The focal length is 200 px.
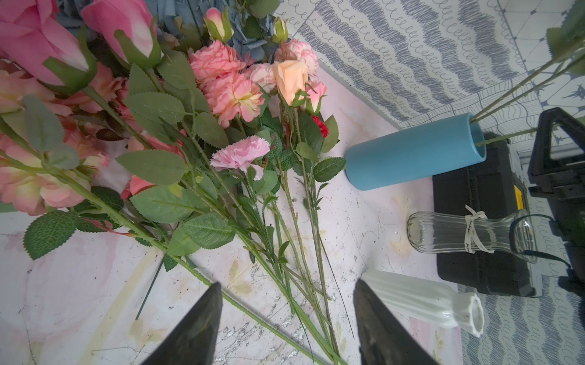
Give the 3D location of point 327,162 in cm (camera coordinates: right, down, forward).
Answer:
(5.9, -2.1, 31.1)

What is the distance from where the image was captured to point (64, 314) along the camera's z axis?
0.638 ft

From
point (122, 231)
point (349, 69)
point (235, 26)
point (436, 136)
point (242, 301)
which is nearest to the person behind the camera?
point (122, 231)

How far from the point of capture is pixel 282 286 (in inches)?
11.12

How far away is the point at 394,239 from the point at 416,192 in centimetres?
19.4

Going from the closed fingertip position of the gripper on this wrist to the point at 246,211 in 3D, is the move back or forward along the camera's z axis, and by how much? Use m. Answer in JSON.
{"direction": "forward", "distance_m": 0.164}

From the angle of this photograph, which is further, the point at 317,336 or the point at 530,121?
the point at 530,121

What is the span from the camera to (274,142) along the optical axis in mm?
306

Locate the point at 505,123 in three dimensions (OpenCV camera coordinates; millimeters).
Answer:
(607, -141, 571)

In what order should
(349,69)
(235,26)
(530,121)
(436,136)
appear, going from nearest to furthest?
(235,26), (436,136), (349,69), (530,121)

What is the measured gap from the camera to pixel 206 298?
82mm

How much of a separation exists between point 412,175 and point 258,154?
27.9 cm

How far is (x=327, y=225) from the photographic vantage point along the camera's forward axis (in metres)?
0.399

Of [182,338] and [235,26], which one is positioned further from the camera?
[235,26]

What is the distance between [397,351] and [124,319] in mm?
276

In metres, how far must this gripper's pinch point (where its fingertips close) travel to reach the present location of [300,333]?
0.300

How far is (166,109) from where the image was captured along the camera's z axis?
19.4 cm

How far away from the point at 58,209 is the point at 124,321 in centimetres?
12.6

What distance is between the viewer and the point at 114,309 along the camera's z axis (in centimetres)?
21.4

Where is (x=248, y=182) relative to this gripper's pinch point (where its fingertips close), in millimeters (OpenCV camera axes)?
(-47, -45, 147)

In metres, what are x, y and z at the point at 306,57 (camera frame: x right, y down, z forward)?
(0.027, -0.170, 0.309)

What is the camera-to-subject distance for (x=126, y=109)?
0.654 feet

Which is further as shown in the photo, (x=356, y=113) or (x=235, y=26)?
(x=356, y=113)

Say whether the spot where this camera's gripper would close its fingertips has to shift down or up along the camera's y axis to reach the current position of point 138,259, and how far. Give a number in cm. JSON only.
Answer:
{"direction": "down", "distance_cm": 3.7}

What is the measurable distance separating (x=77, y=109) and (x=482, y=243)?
68.5 centimetres

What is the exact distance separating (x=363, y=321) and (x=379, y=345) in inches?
0.49

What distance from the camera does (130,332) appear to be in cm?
21.8
